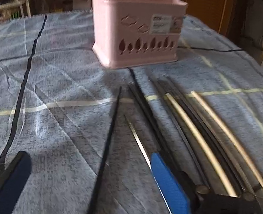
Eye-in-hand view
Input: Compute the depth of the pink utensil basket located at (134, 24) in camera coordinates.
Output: around 9.8 inches
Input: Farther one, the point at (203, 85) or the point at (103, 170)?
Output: the point at (203, 85)
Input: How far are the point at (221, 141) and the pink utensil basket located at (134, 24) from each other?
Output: around 7.8 inches
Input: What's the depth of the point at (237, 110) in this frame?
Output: around 9.5 inches
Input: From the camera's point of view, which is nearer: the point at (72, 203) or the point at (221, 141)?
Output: the point at (72, 203)
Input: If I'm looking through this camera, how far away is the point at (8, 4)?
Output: around 32.6 inches
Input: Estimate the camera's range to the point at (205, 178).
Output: around 6.3 inches
